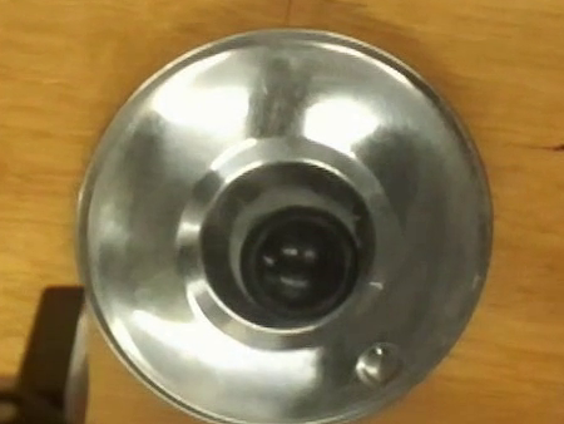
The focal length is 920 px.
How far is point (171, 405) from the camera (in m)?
0.23
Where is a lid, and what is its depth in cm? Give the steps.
Position in the image: (285, 215)
Edge pixels: (78, 231), (490, 231)
Size in pixels = 490 − 78 = 412 px
Physical size ≈ 9.3 cm
Distance from the camera = focal length × physical size ÷ size in pixels = 920 × 9.3 ÷ 412 = 20.8 cm
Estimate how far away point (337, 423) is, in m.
0.22
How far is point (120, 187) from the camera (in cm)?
20.6
